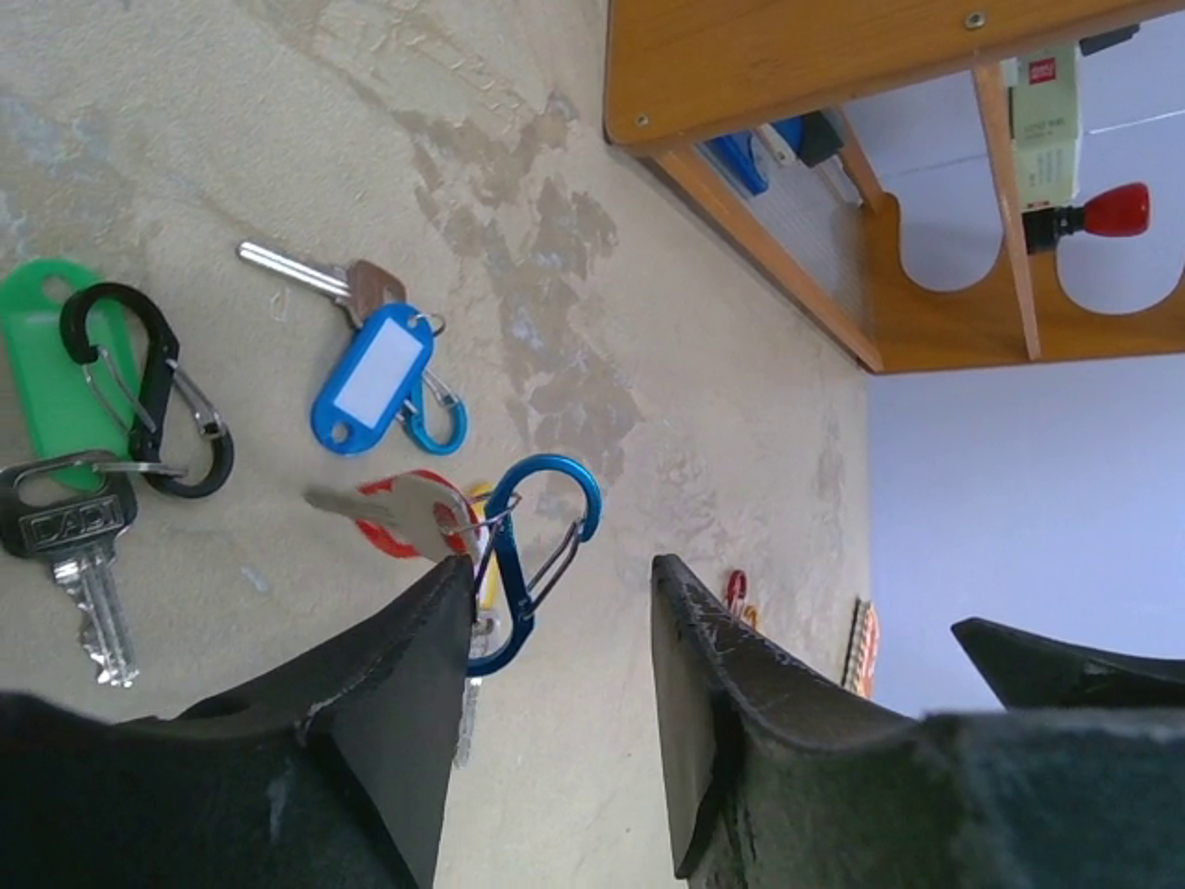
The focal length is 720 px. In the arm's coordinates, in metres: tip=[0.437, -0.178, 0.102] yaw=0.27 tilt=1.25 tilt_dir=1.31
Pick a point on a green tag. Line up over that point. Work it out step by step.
Green tag: at (67, 421)
Spot straight below the gripper: (299, 563)
Error right in the image: about -0.060 m
Error up in the image: about 0.030 m
Image right, in the arm's axes = (cos(yaw), sin(yaw)) = (cos(0.27), sin(0.27)) = (0.964, 0.267)
Image up, in the arm's axes = (-sin(yaw), cos(yaw)) = (-0.267, 0.964)
Move = error right * image right + error up * image up = -0.060 * (0.964, 0.267) + 0.030 * (-0.267, 0.964) = (-0.066, 0.013) m
Goal = tip + move = (0.437, -0.178) + (-0.066, 0.013) = (0.371, -0.165) m
Distance to move = sqrt((-0.066)^2 + 0.013^2) = 0.067 m
Lined up before the move (within 0.02 m)? 0.067 >= 0.02, so no
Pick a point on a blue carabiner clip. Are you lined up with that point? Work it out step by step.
Blue carabiner clip: at (413, 417)
Spot straight below the gripper: (299, 563)
Error right in the image: about 0.032 m
Error up in the image: about 0.044 m
Image right, in the arm's axes = (cos(yaw), sin(yaw)) = (cos(0.27), sin(0.27)) = (0.964, 0.267)
Image up, in the arm's axes = (-sin(yaw), cos(yaw)) = (-0.267, 0.964)
Move = error right * image right + error up * image up = 0.032 * (0.964, 0.267) + 0.044 * (-0.267, 0.964) = (0.019, 0.051) m
Goal = tip + move = (0.437, -0.178) + (0.019, 0.051) = (0.456, -0.127) m
Distance to move = sqrt(0.019^2 + 0.051^2) = 0.054 m
Lined up (within 0.02 m)? 0.054 >= 0.02, so no
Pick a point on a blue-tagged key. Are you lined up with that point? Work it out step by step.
Blue-tagged key: at (363, 393)
Spot straight below the gripper: (299, 563)
Error right in the image: about 0.011 m
Error up in the image: about 0.048 m
Image right, in the arm's axes = (cos(yaw), sin(yaw)) = (cos(0.27), sin(0.27)) = (0.964, 0.267)
Image up, in the arm's axes = (-sin(yaw), cos(yaw)) = (-0.267, 0.964)
Move = error right * image right + error up * image up = 0.011 * (0.964, 0.267) + 0.048 * (-0.267, 0.964) = (-0.002, 0.049) m
Goal = tip + move = (0.437, -0.178) + (-0.002, 0.049) = (0.435, -0.129) m
Distance to move = sqrt((-0.002)^2 + 0.049^2) = 0.049 m
Lined up (within 0.02 m)? 0.049 >= 0.02, so no
